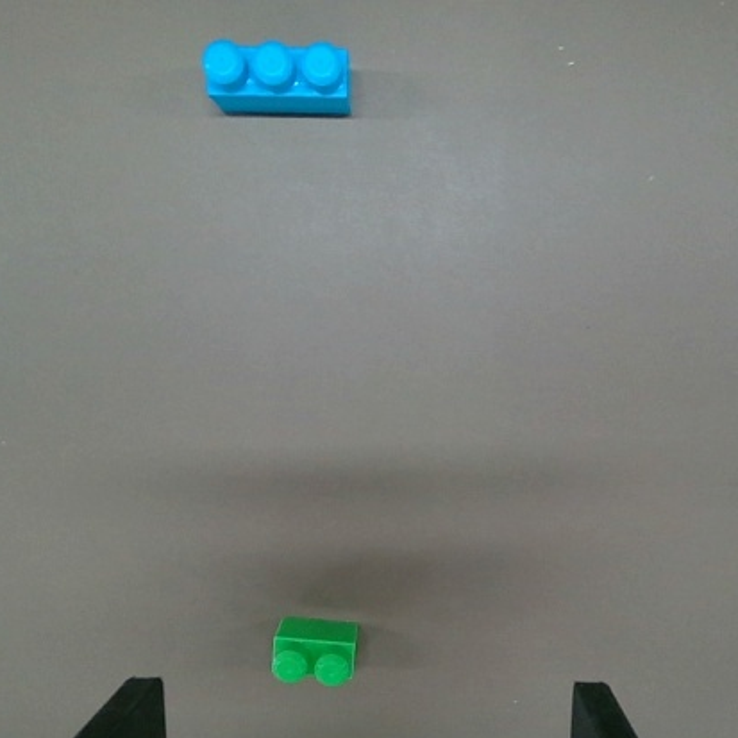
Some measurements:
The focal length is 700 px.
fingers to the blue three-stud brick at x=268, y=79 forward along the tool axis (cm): 30.5
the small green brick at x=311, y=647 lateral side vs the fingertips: left
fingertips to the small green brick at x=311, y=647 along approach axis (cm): 35.3
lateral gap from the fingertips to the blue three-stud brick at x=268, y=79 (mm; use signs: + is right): -84
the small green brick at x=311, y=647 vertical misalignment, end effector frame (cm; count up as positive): -13.0
